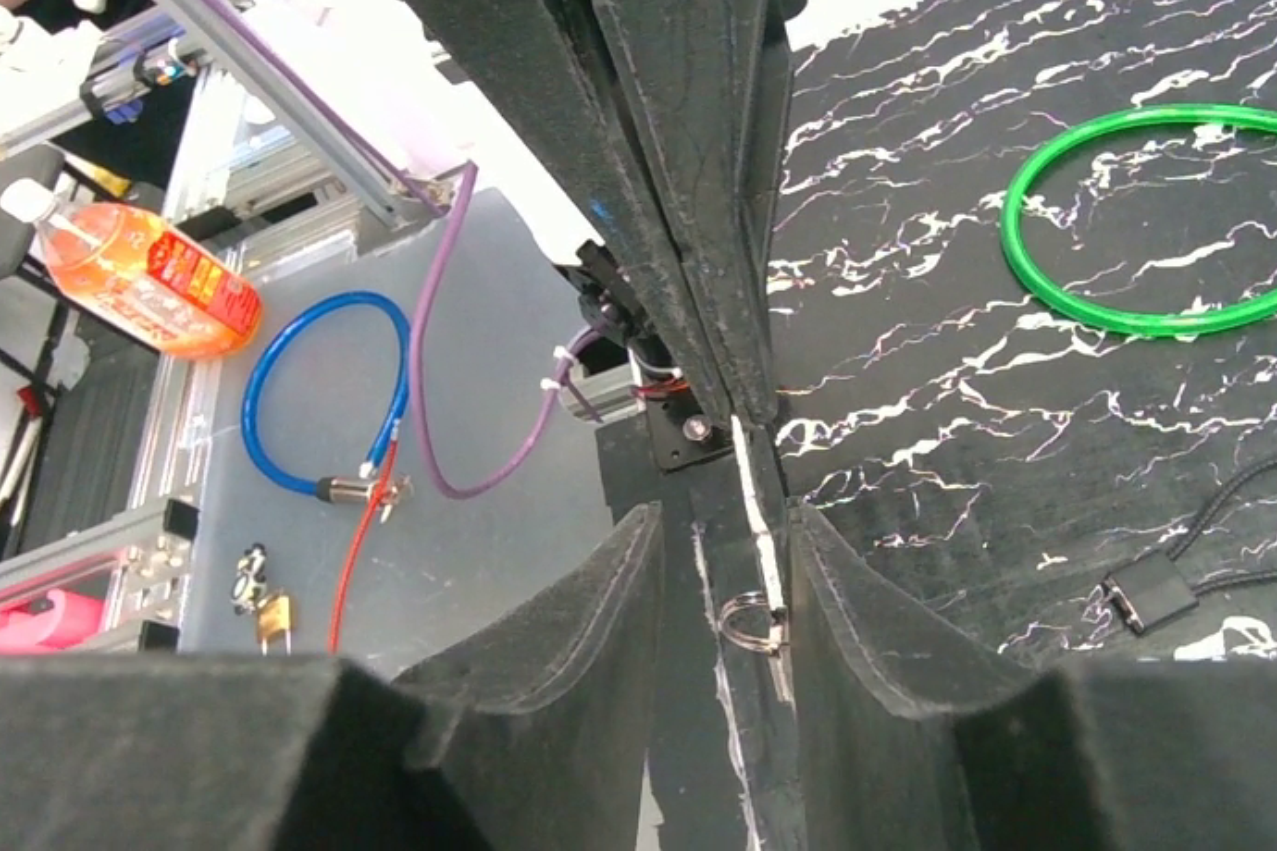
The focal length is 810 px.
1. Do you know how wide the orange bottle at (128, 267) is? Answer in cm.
10.0 cm
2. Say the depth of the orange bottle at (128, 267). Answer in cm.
I'd estimate 66.6 cm.
